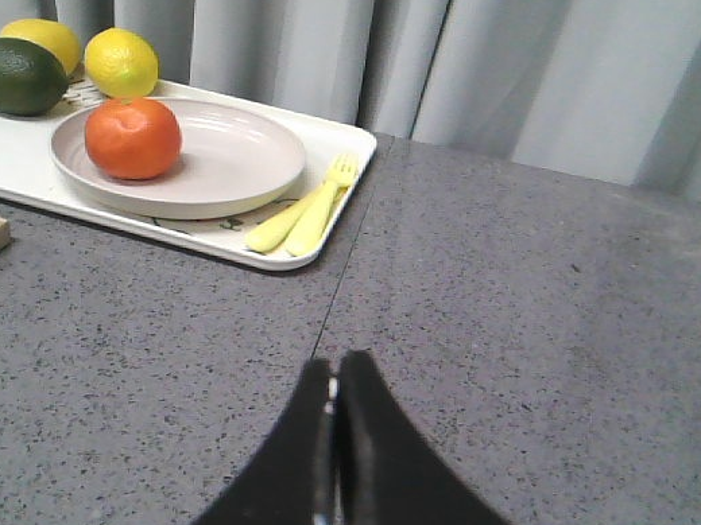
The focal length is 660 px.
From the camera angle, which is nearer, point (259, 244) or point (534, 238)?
point (259, 244)

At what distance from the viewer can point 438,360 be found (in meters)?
0.39

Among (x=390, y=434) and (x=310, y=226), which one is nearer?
(x=390, y=434)

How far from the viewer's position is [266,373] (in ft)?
1.19

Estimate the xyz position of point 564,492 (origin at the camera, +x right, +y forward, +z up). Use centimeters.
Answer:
(10.2, 32.6, -10.9)

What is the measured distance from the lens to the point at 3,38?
58.0 cm

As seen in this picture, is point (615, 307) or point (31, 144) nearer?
point (615, 307)

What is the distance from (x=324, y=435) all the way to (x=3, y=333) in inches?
12.98

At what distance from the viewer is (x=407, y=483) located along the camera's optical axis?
0.08 m

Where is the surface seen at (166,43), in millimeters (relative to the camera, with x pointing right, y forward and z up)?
(-201, 709, 239)

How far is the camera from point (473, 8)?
0.59m

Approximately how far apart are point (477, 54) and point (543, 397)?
14.24 inches

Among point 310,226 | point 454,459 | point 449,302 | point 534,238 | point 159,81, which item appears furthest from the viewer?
point 159,81

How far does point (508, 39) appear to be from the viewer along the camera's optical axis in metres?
0.61

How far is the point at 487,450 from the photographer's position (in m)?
0.34

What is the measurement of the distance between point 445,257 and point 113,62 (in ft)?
1.22

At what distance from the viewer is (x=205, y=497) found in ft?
0.96

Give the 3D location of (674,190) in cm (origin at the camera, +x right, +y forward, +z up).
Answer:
(32.1, 66.1, 7.2)

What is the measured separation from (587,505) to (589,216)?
32.9 cm

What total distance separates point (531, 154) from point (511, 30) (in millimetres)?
128

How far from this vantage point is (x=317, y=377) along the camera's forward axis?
0.10m

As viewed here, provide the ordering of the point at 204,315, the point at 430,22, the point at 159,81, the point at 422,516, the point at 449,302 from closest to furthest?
the point at 422,516, the point at 204,315, the point at 449,302, the point at 430,22, the point at 159,81

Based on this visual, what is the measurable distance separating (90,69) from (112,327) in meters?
0.35
